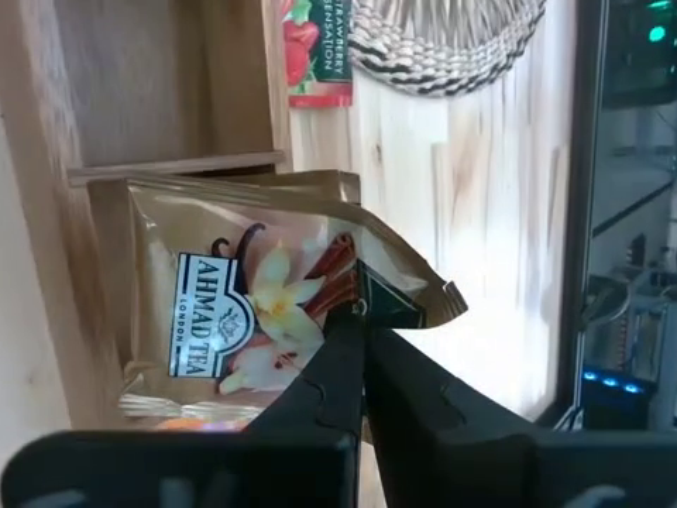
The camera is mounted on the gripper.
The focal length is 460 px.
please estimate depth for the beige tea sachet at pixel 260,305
10.9 centimeters
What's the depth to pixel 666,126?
267.0 centimeters
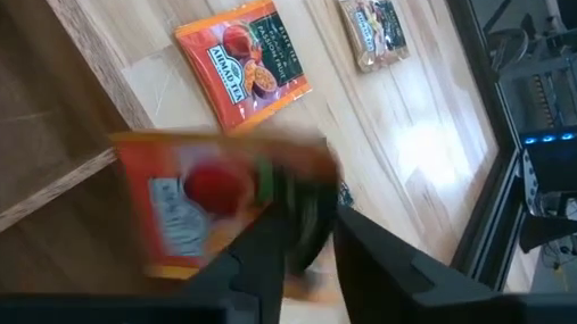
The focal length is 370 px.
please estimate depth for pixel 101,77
11.3 centimeters
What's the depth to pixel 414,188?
33.7 centimeters
